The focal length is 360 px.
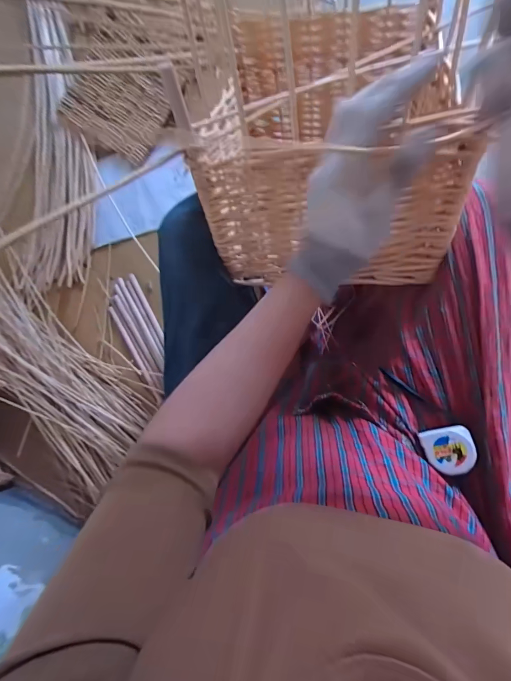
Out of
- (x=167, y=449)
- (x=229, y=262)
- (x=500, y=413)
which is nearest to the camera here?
(x=167, y=449)

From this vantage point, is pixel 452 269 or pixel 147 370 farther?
pixel 147 370

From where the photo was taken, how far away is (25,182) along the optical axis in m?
0.90

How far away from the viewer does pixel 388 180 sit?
0.866ft

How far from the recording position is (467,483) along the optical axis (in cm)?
40.0

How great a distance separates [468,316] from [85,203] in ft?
2.95

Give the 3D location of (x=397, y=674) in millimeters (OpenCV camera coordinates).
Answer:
(62, 146, 156)

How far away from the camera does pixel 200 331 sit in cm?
47.6

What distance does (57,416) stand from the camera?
0.86 m

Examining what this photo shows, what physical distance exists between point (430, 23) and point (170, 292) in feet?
1.53

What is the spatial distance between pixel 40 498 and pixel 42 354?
0.37m

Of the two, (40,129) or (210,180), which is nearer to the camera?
(210,180)

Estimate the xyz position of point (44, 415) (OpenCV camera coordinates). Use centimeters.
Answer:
(-50.0, 17.9, 85.0)

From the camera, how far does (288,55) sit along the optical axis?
1.679ft

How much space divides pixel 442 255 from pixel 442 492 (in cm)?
27.2

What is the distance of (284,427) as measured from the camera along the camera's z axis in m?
0.44

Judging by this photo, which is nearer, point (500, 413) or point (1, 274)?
point (500, 413)

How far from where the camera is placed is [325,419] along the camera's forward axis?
454 millimetres

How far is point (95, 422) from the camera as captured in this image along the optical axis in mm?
865

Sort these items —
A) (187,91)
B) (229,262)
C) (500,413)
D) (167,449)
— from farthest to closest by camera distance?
(187,91) → (229,262) → (500,413) → (167,449)

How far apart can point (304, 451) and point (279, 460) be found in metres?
0.03

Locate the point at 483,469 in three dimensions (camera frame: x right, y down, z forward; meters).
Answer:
(0.251, 0.142, 0.389)

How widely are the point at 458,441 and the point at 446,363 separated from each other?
88 millimetres
